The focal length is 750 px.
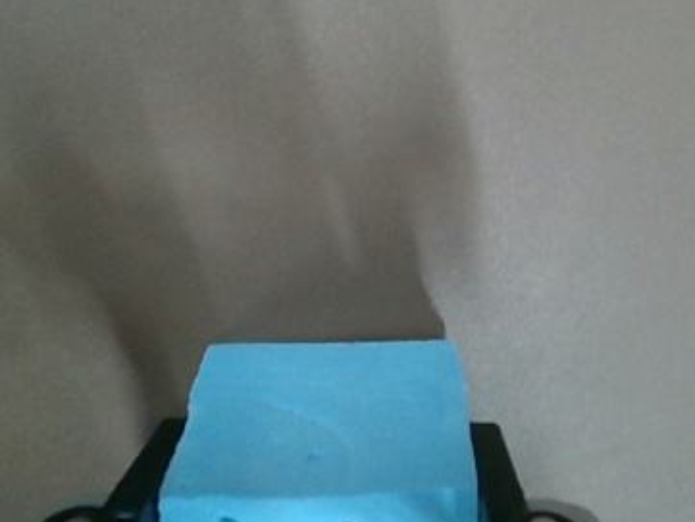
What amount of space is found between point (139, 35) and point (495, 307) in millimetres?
104

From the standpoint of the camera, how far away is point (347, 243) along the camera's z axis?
0.177 m

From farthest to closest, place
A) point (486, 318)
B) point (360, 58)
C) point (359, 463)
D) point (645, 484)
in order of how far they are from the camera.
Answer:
point (645, 484) → point (486, 318) → point (360, 58) → point (359, 463)

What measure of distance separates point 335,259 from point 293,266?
0.033ft

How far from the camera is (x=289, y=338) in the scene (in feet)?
0.604

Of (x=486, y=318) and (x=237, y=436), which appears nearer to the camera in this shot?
(x=237, y=436)

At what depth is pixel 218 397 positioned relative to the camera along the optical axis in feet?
0.528

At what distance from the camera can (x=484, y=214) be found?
0.580 feet

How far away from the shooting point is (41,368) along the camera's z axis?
0.183 m

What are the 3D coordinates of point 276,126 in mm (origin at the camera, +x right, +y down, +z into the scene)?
(-16, -30, 166)

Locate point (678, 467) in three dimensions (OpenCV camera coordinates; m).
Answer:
(0.091, 0.056, 0.205)

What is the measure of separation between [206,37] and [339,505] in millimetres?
98

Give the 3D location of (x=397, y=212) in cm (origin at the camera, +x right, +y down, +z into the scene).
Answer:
(1.2, -1.1, 17.5)

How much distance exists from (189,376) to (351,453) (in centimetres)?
5.9

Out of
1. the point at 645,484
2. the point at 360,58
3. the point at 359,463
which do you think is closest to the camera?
the point at 359,463

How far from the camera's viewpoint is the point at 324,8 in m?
0.158

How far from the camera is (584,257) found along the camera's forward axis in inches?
7.18

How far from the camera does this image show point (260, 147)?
16.8cm

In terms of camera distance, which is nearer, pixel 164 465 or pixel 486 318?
pixel 164 465

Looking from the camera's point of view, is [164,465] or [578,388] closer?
[164,465]

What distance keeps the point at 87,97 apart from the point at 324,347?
77 millimetres

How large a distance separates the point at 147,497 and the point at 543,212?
0.107 metres

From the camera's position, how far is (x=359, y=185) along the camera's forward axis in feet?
0.565
